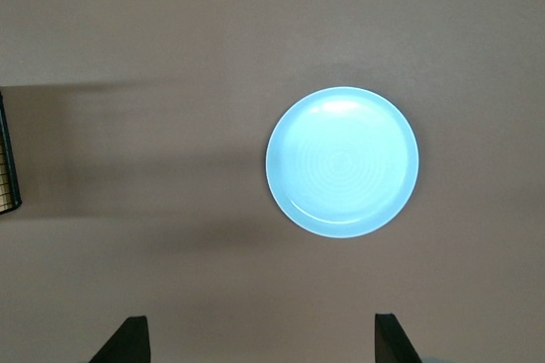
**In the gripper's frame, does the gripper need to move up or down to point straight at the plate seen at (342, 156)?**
up

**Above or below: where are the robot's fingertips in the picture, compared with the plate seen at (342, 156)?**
below

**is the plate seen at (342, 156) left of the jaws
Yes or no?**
no

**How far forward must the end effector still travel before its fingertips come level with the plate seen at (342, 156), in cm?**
about 32.1 cm

